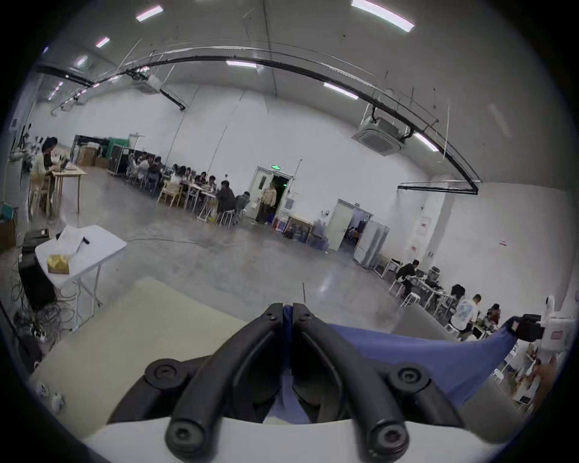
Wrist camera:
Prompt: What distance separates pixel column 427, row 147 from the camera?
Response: 462.3 centimetres.

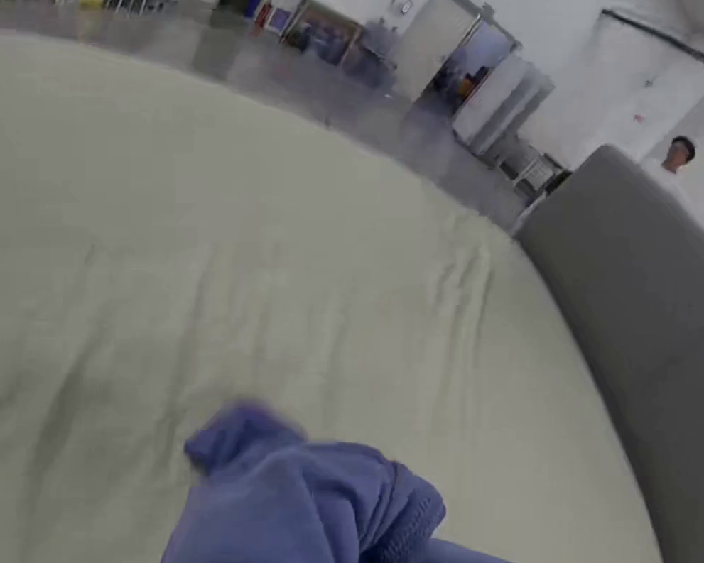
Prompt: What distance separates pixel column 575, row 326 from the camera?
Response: 107.0 centimetres.

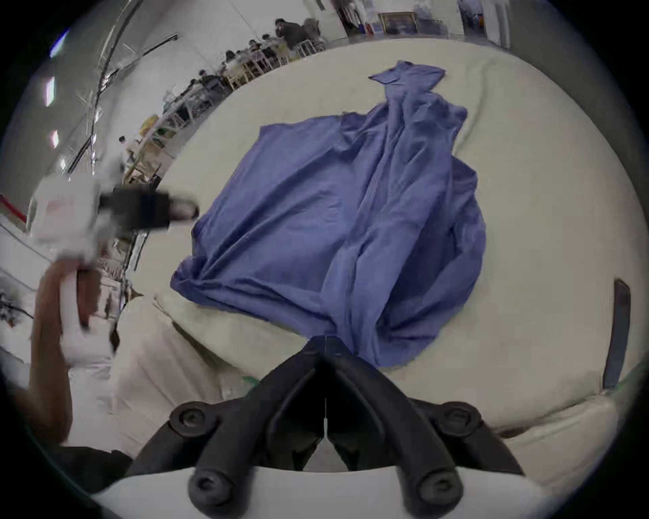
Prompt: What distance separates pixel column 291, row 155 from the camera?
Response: 29.0 centimetres.

